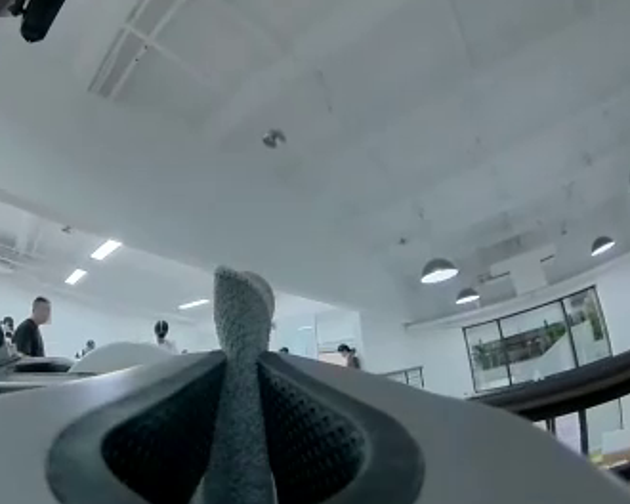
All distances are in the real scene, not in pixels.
distance pixel <128, 130> to pixel <50, 178>:
0.92 m
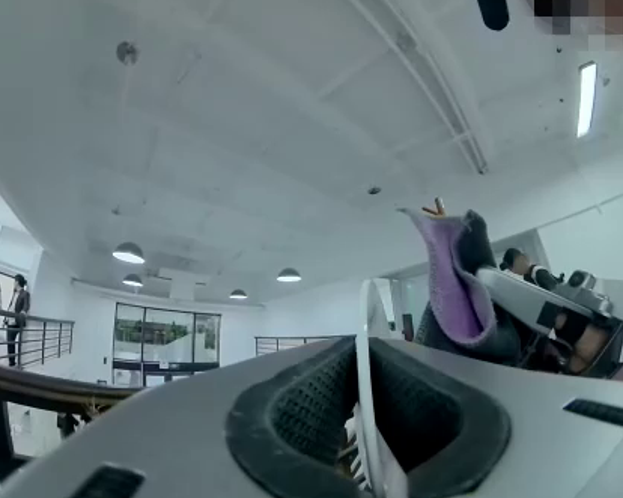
distance pixel <530, 169> to pixel <480, 122>:
1.46 m
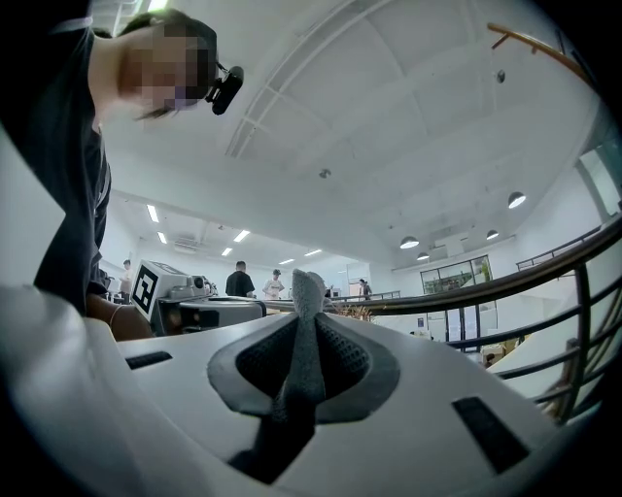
distance pixel <360, 249> to pixel <392, 150>:
2.95 m
